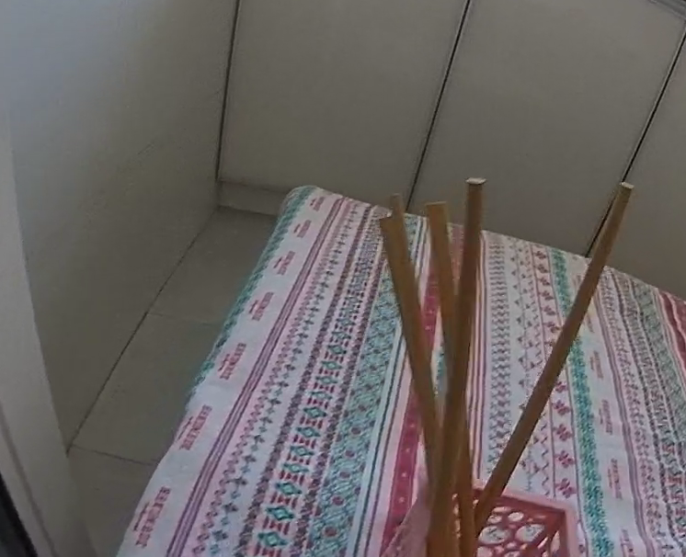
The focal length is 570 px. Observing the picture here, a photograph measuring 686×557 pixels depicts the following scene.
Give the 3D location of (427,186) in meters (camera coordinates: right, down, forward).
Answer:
(0.170, -0.194, 1.150)

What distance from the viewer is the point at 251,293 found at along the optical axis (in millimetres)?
481

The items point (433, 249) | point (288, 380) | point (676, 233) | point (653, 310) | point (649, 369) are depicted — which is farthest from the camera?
point (676, 233)

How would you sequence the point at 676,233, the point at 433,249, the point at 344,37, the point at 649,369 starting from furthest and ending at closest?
the point at 676,233, the point at 344,37, the point at 649,369, the point at 433,249

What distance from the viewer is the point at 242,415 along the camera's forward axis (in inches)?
14.34

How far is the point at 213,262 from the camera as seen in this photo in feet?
3.535

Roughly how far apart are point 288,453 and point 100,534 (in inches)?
15.91

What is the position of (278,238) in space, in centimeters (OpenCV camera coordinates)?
(-6.3, -4.1, 56.3)

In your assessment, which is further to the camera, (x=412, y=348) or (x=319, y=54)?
(x=319, y=54)

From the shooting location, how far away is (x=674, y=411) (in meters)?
0.485

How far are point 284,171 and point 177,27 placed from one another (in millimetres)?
461

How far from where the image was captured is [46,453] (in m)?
0.341

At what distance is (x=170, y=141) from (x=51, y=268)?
367mm

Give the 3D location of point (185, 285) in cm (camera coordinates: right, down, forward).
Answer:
(-28.3, 0.5, 100.3)

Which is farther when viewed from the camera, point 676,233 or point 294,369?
point 676,233

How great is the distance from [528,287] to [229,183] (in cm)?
78.2

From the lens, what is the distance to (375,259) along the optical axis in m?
0.564

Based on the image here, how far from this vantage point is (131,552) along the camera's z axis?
0.263 m

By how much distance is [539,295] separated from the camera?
589 millimetres

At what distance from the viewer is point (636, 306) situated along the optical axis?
2.053 ft

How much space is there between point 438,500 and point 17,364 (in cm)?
24.7

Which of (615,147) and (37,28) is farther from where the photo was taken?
(615,147)

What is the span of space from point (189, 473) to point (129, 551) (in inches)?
2.47
